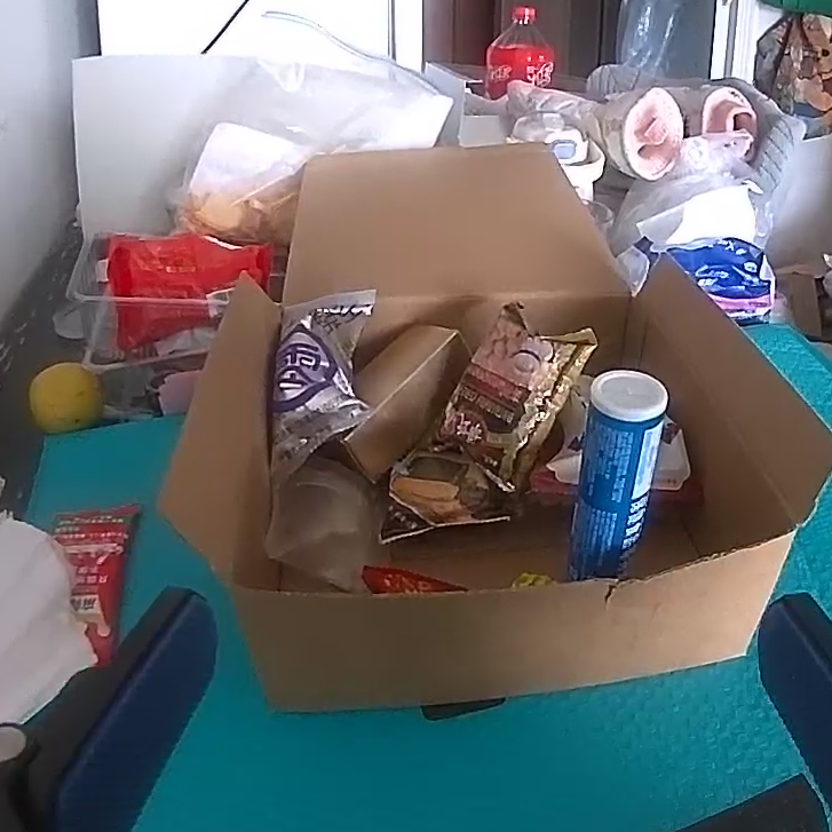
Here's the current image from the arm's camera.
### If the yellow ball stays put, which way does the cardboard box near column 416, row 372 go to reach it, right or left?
Left

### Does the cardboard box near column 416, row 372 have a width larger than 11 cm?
No

